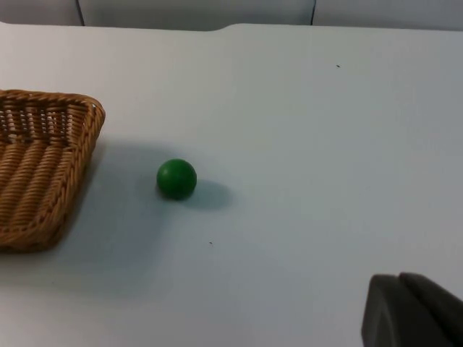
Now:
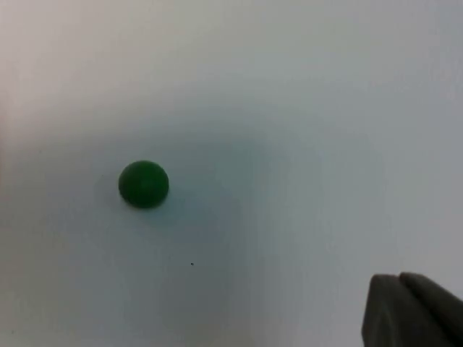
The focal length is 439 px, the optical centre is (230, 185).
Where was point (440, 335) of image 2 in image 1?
on the gripper
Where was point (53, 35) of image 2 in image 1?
[108, 76]
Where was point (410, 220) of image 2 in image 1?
[394, 215]
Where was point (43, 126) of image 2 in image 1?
hidden
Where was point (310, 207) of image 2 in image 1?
[312, 201]
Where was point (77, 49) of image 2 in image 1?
[127, 86]
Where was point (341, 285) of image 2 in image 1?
[337, 256]
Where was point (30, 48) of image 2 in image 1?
[88, 82]
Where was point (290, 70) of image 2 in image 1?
[297, 112]
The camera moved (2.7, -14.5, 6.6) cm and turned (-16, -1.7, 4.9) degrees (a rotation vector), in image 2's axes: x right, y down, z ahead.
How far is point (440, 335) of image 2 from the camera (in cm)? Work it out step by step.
Match in image 1: it moves with the camera, so can't triangulate
Estimated depth ~ 8.9 cm
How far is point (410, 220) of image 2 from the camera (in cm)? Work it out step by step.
Match in image 1: (394, 215)
Lens distortion: small
Corrected for the turn = (394, 215) rotated by (16, 1.7, -4.9) degrees = (410, 75)
Shift in y = 75 - 220 = -145 px
Pixels from centre = 75 - 185 = -110 px
Depth = (focal length * move down - pixels from centre * move ahead) / shift = (439 * (-14.5) - (-110) * 6.6) / (-145) = (-6365.5 - (-726)) / (-145) = -5639.5 / (-145) = 38.9 cm
